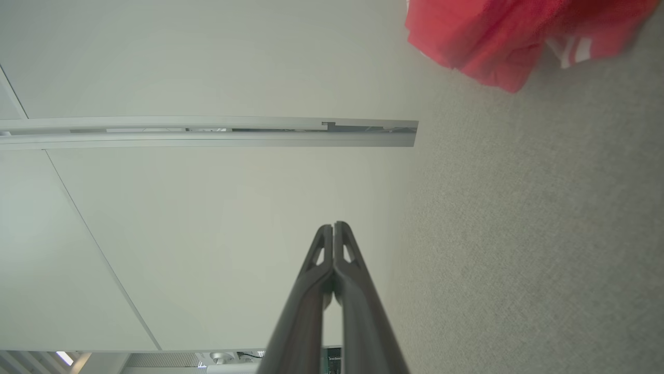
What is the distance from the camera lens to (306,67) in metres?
0.602

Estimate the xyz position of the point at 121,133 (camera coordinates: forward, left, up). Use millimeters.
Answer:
(652, 543, 192)

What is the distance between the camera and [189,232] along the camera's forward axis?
0.785 m

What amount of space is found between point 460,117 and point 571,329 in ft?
0.626

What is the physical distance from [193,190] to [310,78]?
1.467 feet

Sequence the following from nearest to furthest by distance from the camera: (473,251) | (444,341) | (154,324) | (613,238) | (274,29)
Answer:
(613,238) < (473,251) < (444,341) < (274,29) < (154,324)

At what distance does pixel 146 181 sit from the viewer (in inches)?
27.93

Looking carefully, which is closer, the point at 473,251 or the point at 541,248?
the point at 541,248

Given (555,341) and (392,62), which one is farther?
(392,62)

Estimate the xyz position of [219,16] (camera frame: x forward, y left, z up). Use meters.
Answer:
(0.551, 0.244, 0.417)

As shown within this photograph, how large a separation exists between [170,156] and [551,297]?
2.613 feet

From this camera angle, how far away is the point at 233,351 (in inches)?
40.72

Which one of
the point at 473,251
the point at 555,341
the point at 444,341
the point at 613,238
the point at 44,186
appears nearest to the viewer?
the point at 613,238

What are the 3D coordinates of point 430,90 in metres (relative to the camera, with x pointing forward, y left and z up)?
(0.325, -0.127, 0.149)

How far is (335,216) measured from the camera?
0.779 metres

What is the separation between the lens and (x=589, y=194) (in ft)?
0.401

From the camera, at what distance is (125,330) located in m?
0.948

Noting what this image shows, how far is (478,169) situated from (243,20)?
60.0 centimetres

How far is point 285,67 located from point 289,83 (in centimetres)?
3.6

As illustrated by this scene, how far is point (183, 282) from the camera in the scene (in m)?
0.867

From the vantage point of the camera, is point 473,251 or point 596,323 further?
point 473,251

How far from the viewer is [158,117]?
64.4 cm

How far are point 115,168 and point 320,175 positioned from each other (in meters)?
0.561
